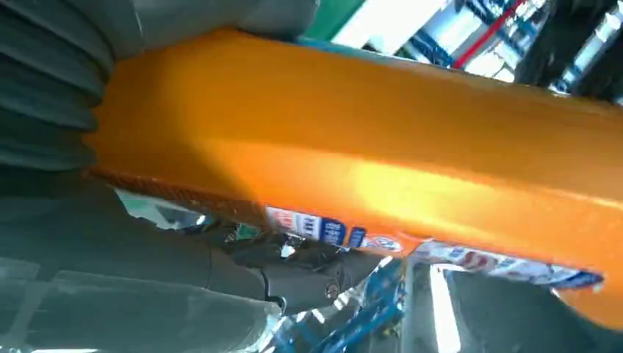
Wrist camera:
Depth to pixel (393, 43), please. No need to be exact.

That's 105 cm.

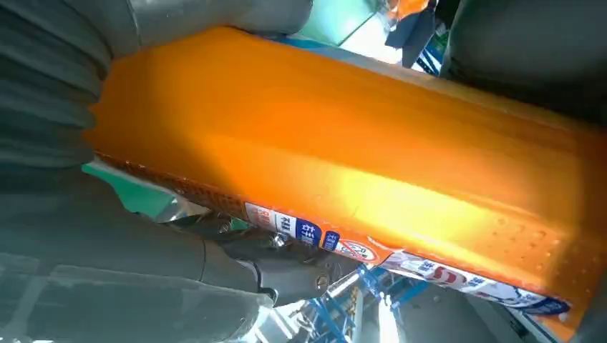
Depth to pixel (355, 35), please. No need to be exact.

That's 77 cm.

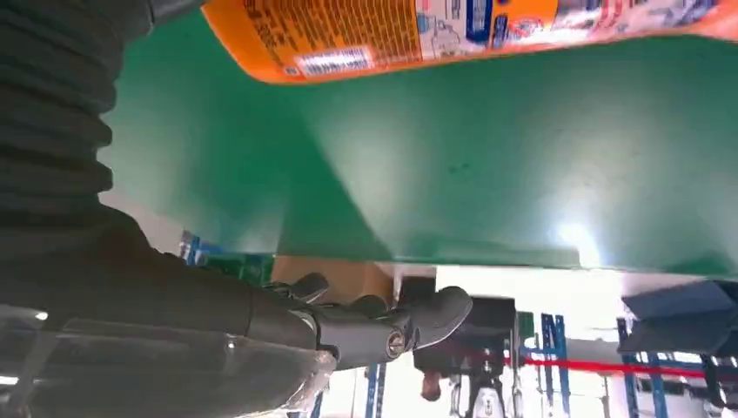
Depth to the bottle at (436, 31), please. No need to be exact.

That's 14 cm.

